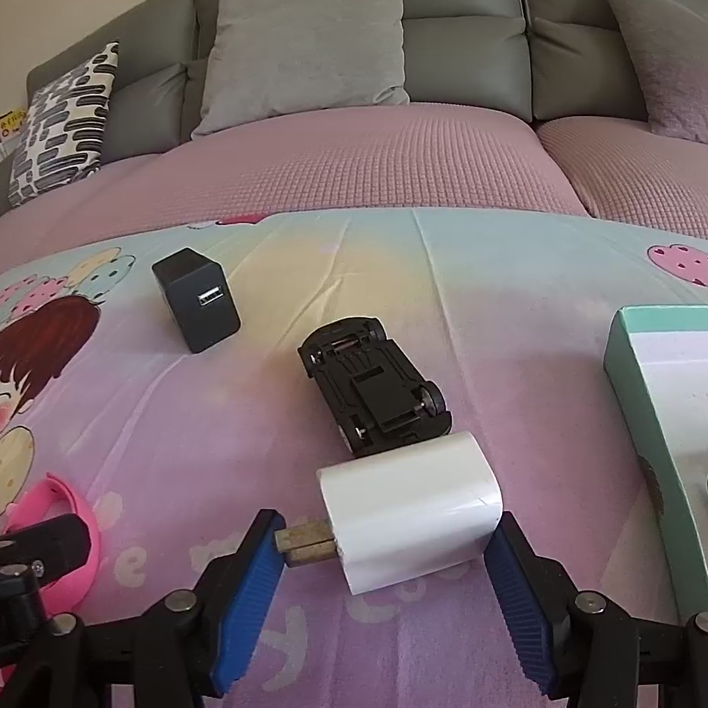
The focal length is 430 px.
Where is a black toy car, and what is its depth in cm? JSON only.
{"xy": [382, 403], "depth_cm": 13.9}
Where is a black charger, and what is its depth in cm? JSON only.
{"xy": [192, 284], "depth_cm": 18.6}
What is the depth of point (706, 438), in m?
0.136
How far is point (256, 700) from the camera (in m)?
0.102
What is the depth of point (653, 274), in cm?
20.8
